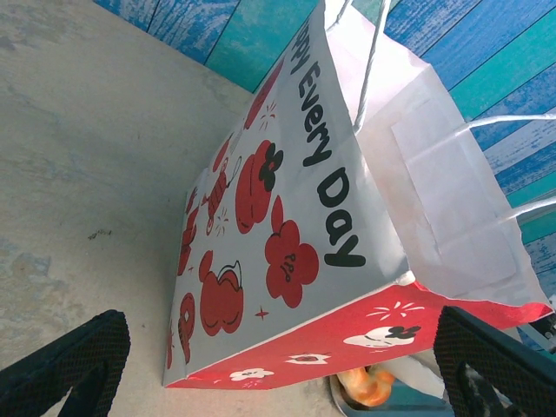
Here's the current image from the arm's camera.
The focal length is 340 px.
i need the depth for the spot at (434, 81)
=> 27.1 cm
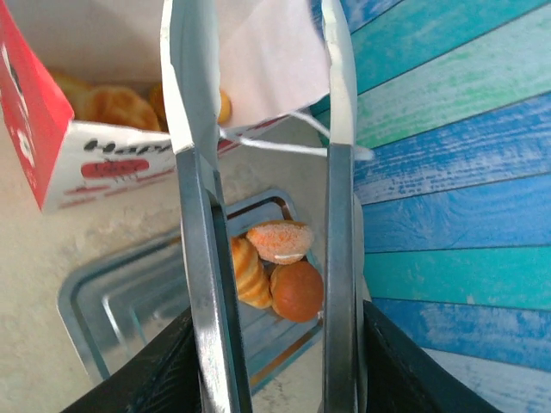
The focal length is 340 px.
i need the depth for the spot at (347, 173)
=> 8.9 cm
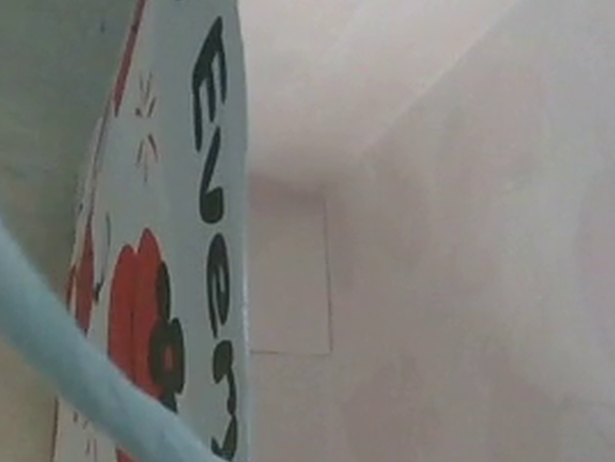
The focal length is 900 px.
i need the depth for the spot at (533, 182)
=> 25.3 cm
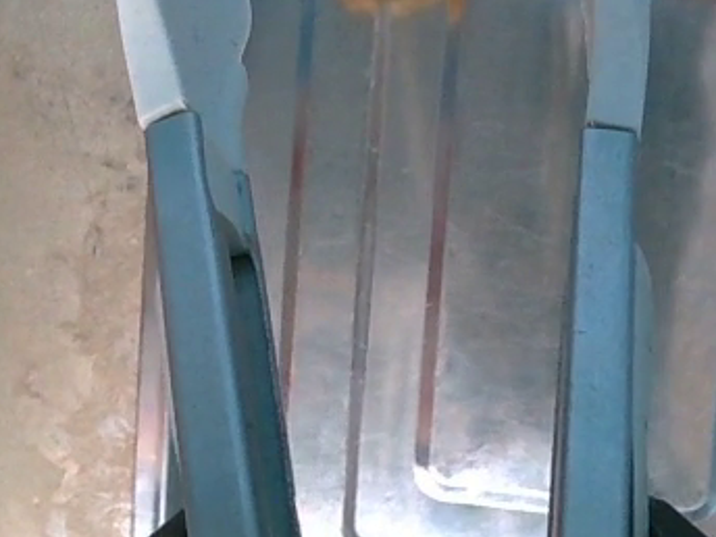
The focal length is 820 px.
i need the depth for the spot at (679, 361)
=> 23.0 cm
